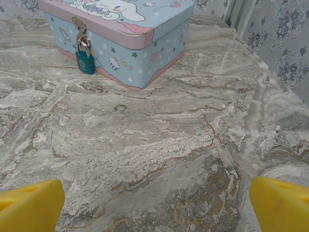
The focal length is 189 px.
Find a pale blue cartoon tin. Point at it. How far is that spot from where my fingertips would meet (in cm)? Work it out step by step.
Where the fingertips would meet: at (157, 187), depth ≈ 9.4 cm
Pale blue cartoon tin: at (145, 53), depth ≈ 20.8 cm
Forward = object depth - fingertip depth = 20.8 - 9.4 = 11.4 cm
Right of the fingertips ≈ -1.2 cm
Down from the fingertips ≈ -10.4 cm
Distance = √(forward² + right² + down²) = √(11.4² + (-1.2)² + (-10.4)²) = 15.5 cm
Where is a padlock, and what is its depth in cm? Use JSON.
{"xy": [85, 60], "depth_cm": 24.3}
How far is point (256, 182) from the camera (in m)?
0.090
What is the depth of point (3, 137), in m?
0.186
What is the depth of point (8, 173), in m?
0.162
